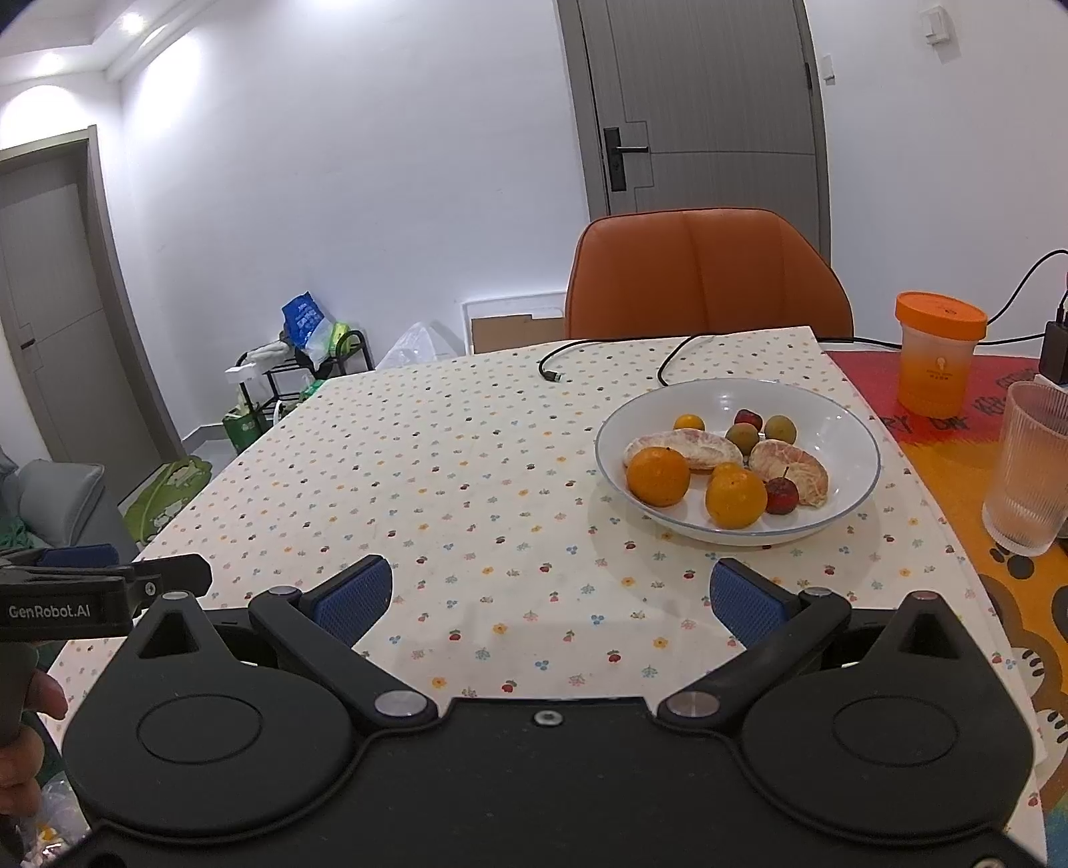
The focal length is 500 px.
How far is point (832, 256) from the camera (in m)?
1.52
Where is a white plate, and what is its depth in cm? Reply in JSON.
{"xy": [832, 435], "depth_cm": 33.9}
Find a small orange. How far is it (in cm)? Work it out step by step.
Pixel: (658, 474)
Edge pixels: (627, 470), (689, 483)
Size in the image = √((689 − 627)² + (483 − 470)²) = 63 px
Physical size ≈ 4.2 cm
Depth = focal length × physical size ÷ size in the image = 500 × 4.2 ÷ 63 = 33.3 cm
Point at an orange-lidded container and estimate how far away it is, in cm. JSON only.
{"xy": [943, 330], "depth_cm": 33.1}
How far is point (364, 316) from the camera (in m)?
1.94
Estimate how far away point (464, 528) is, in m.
0.35
